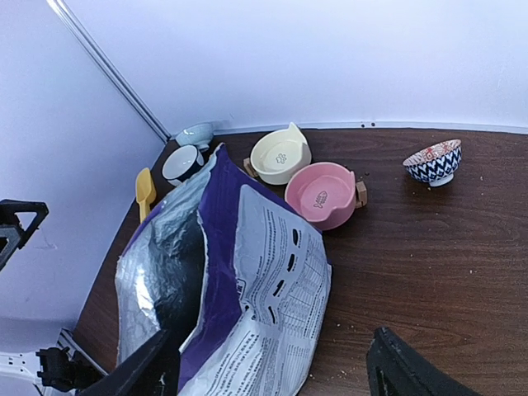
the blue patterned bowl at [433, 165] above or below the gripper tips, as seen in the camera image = Above.
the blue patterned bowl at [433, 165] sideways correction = Right: 26.1 cm.
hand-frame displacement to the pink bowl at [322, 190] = Right: 9.8 cm; down: 11.1 cm; forward: 41.9 cm.
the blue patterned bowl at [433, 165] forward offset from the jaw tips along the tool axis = 31.7 cm.
